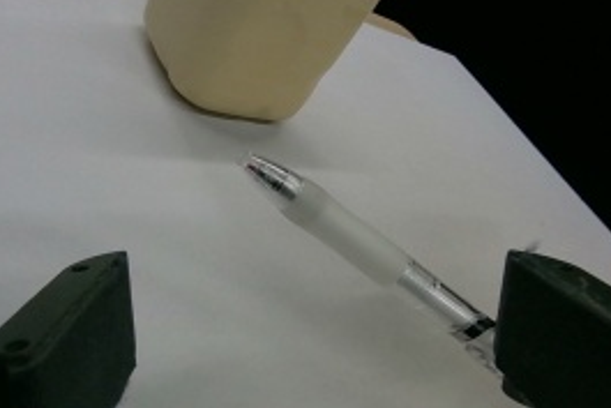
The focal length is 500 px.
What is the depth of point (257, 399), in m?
0.174
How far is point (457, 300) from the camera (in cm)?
15.3
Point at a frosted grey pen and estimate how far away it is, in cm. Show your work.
Location: (305, 204)
Edge pixels: (366, 274), (390, 243)
Apparent size = √((390 - 366)² + (274 - 243)²) = 39 px
Physical size ≈ 1.1 cm
Depth = focal length × physical size / apparent size = 500 × 1.1 / 39 = 14.1 cm
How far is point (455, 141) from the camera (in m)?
0.457
